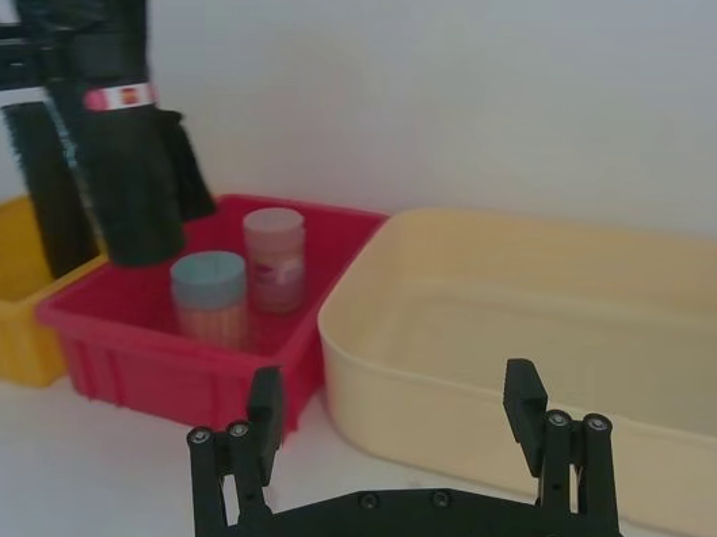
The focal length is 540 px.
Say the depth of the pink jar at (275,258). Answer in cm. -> Its depth is about 43.8 cm.
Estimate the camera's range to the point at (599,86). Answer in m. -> The camera is 0.441 m from the point at (599,86).
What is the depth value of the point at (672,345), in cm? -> 43.6 cm.
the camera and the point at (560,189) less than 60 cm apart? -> Yes.
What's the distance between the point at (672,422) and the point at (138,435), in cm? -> Estimated: 35.3 cm.
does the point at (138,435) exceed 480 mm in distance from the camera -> No.
